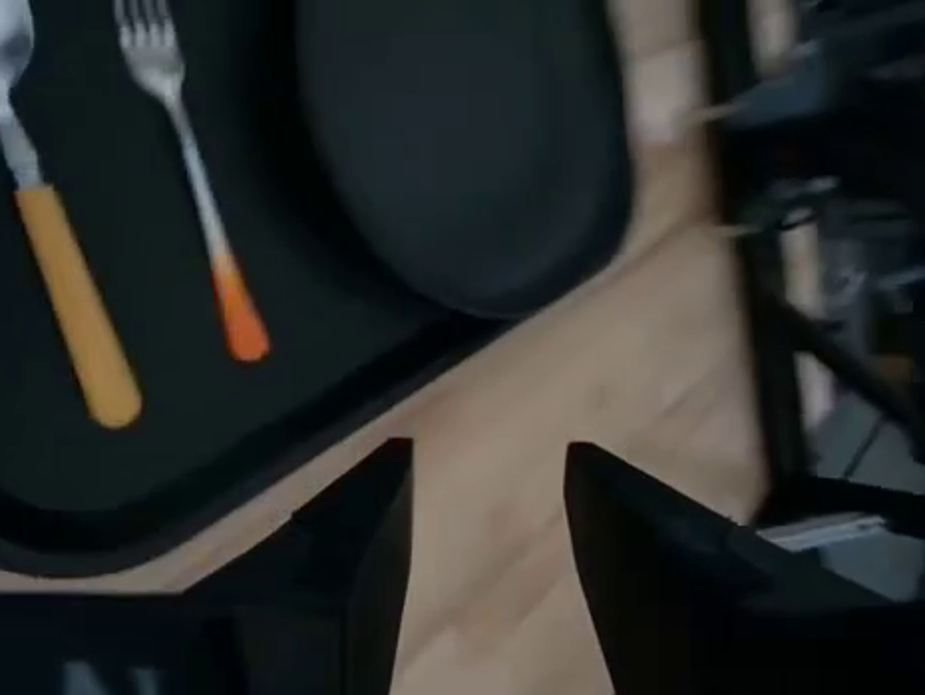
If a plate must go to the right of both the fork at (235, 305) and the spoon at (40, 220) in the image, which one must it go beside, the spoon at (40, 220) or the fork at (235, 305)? the fork
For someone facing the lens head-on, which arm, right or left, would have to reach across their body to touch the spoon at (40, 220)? left
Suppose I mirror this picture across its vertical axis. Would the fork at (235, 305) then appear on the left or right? right
